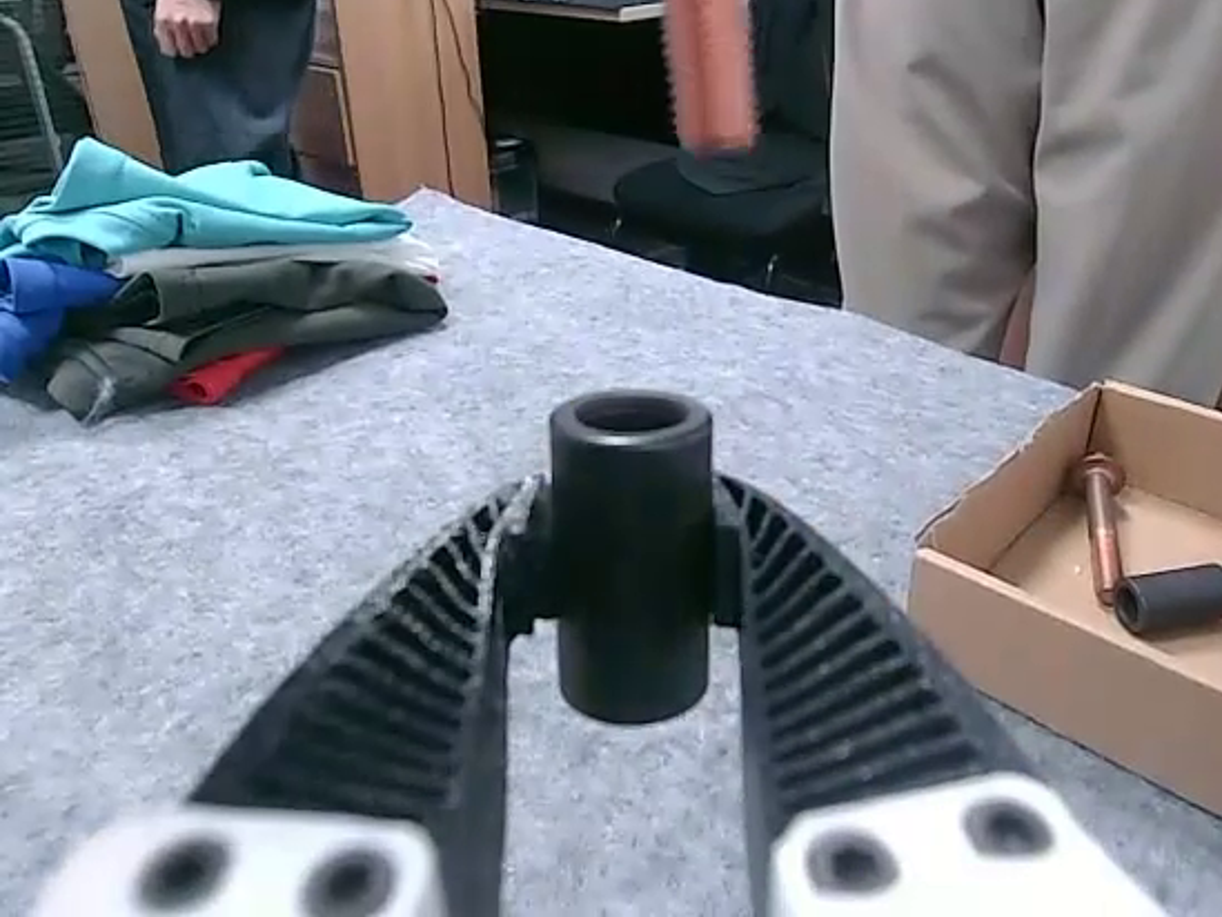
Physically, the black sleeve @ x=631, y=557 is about 4.4 cm in length.
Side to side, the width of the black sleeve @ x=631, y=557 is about 2.1 cm.
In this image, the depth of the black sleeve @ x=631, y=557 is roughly 12.4 cm.
